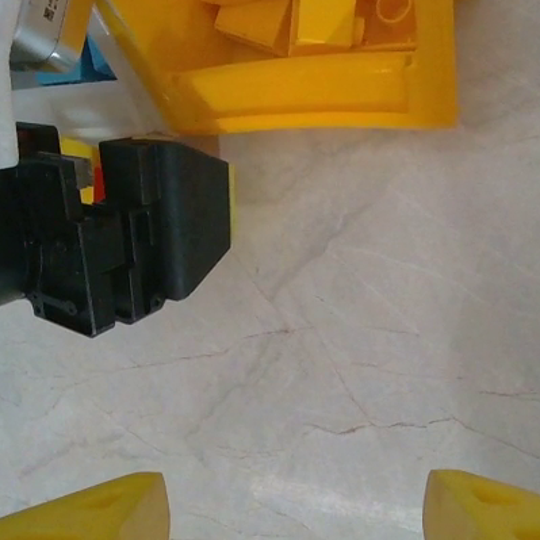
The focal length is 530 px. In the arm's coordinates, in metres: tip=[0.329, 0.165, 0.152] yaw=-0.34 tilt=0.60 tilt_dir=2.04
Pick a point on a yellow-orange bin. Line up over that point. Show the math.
Yellow-orange bin: pixel (305, 87)
Going straight down, the gripper lands at: (443, 364)
Error right in the image ≈ -0.040 m
Error up in the image ≈ 0.104 m
Image right, in the arm's axes = (cos(yaw), sin(yaw)) = (cos(-0.34), sin(-0.34)) = (0.943, -0.333)
Image up, in the arm's axes = (-sin(yaw), cos(yaw)) = (0.333, 0.943)
Move = error right × image right + error up × image up = -0.040 × (0.943, -0.333) + 0.104 × (0.333, 0.943) = (-0.003, 0.111) m
Target = tip + move = (0.329, 0.165) + (-0.003, 0.111) = (0.326, 0.276) m
Distance to move = √((-0.003)² + 0.111²) = 0.111 m
Lined up already (within 0.02 m)? 0.111 ≥ 0.02, so no
